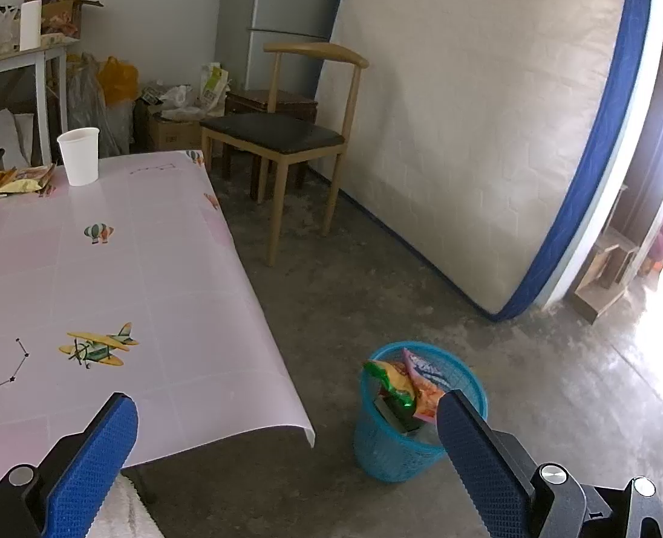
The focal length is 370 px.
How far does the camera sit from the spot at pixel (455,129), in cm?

About 123.5 centimetres from the camera.

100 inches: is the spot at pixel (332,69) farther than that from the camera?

no

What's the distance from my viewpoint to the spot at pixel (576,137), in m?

Maybe 0.883 metres.

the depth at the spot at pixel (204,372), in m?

It's 0.270 metres away.

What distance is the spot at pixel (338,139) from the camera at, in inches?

I'd estimate 47.4 inches.

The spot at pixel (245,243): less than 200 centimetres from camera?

yes

